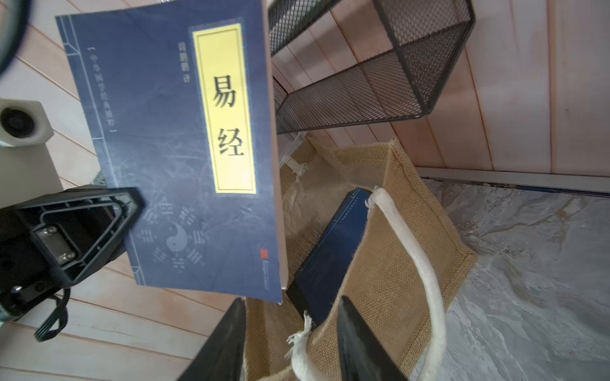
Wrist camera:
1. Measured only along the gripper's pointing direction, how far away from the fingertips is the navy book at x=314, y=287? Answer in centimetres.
17.5 cm.
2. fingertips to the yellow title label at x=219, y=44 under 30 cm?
Yep.
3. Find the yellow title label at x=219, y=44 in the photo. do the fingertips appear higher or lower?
Lower.
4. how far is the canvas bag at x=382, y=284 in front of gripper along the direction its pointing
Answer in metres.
0.107 m.
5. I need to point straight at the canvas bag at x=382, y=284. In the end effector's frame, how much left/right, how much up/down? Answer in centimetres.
9.8 cm right, then 11.0 cm down.
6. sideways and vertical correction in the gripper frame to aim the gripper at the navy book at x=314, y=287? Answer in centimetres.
3.1 cm right, then 19.6 cm down.
